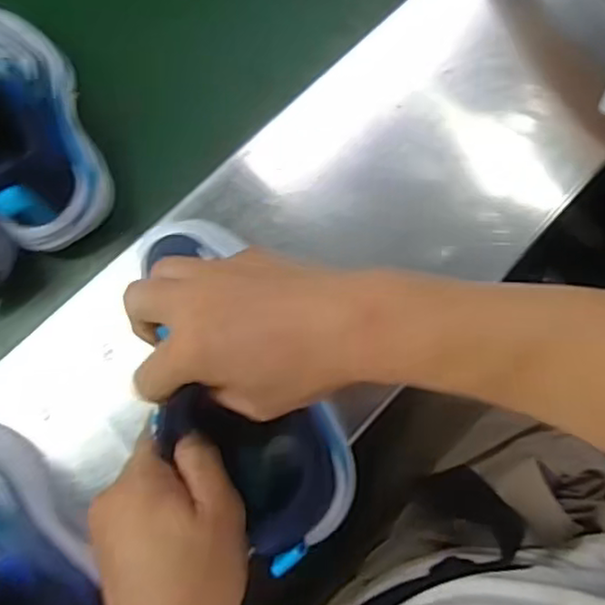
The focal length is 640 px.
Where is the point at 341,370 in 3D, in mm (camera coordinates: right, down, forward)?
(22, 30, 330)

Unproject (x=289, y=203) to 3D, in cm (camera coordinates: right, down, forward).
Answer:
(-0.8, -8.7, 54.5)

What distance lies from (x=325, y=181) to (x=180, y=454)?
24.5 centimetres

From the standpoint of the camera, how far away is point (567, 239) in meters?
1.092

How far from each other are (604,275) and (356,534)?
2.334 feet

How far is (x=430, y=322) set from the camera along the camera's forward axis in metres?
0.331

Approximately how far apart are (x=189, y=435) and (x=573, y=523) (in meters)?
0.270

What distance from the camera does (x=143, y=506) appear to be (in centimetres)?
39.3

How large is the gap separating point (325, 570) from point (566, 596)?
24.4cm

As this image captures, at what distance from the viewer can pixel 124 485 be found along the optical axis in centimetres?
40.4

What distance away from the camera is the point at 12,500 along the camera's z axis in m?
0.477

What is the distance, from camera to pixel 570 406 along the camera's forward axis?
0.323m

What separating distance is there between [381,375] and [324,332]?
1.39 inches

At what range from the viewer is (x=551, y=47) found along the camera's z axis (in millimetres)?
552

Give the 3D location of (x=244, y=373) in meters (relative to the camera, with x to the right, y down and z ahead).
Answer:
(-0.026, 0.031, 0.344)

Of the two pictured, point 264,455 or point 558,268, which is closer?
point 264,455

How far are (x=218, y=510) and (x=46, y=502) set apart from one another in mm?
185

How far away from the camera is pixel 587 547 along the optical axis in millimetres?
478

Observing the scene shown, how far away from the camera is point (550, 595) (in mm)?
406
